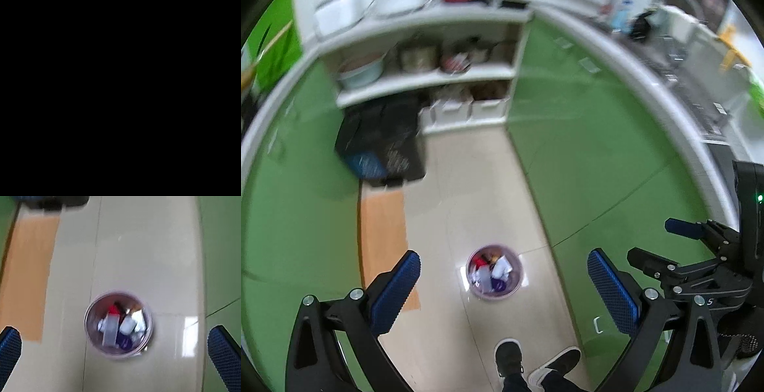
**Question:** Find the distance between the orange mat @ 28,271 and the camera. [centimeters]
**Answer:** 99.3

**Question:** Depth reading at pixel 80,261, in centimeters?
**Answer:** 96.8

**Question:** By what amount is pixel 165,244 deeper than pixel 238,231, in centimeters?
**Answer:** 48.5

**Question:** What's the distance to pixel 137,386 from the camera position, in centimeters?
**Answer:** 81.9

**Question:** Are the camera and pixel 56,346 separated by more than 200 centimetres? Yes or no?
**Answer:** No

